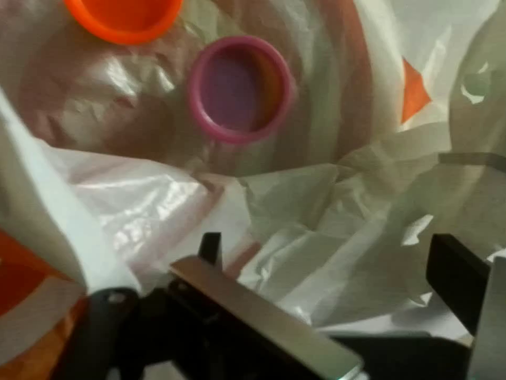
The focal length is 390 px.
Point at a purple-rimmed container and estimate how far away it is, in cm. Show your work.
Position in the image: (241, 81)
Edge pixels: (237, 36), (245, 143)
Size in the image = √((245 - 237)² + (143 - 36)²) = 107 px
Physical size ≈ 5.0 cm
Distance from the camera = focal length · physical size / size in the image = 390 · 5.0 / 107 = 18.2 cm
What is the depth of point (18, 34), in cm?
20.6
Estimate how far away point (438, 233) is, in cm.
16.6
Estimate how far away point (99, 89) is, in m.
0.222
